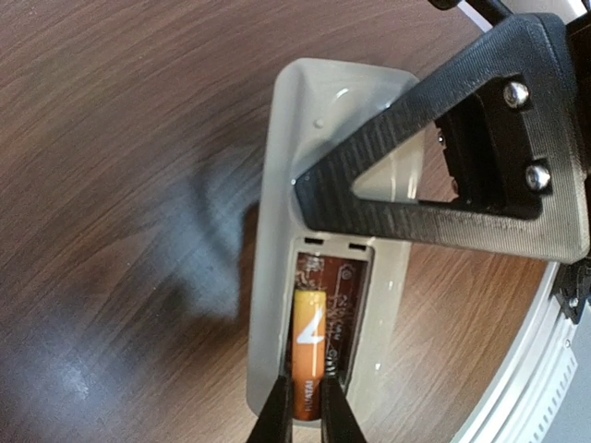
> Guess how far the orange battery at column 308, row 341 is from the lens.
9.1 cm.
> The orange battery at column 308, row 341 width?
1.0 cm.
